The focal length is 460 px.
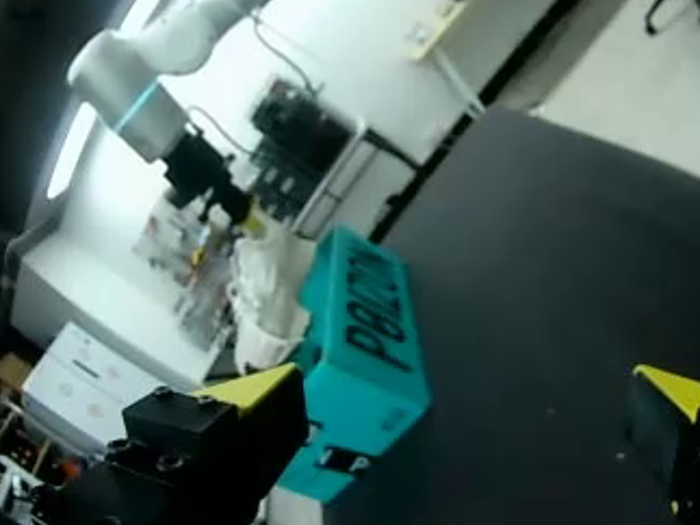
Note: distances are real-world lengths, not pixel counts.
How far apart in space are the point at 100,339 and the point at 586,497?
3727mm

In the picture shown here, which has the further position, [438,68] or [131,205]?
[131,205]

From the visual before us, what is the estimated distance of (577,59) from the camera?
2266 mm

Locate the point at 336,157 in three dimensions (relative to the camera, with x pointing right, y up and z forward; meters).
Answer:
(-0.094, 0.661, 2.878)

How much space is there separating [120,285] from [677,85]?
4.232 metres

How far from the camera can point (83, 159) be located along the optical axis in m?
3.368

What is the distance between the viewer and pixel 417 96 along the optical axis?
3035mm

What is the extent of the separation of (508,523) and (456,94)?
3071 millimetres

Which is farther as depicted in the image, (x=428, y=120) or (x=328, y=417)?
(x=428, y=120)

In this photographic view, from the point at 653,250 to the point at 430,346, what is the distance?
0.363 metres

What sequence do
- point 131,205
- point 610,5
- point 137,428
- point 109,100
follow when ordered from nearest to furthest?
point 137,428 < point 109,100 < point 610,5 < point 131,205

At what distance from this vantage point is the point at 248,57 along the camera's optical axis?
294.8 centimetres

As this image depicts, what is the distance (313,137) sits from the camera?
2.826 meters

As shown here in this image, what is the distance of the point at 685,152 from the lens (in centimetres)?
123.1

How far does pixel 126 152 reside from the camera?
333.4 centimetres

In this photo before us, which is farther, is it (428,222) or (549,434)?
(428,222)

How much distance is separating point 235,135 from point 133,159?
0.955m

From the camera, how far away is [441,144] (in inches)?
125.45

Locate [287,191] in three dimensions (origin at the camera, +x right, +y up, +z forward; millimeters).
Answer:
(-426, 453, 3012)

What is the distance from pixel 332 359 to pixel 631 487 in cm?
35.8

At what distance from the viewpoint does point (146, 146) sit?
0.584 metres

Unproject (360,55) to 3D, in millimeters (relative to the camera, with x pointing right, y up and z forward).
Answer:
(27, 1405, 2928)

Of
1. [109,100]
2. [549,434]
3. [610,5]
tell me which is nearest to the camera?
[549,434]
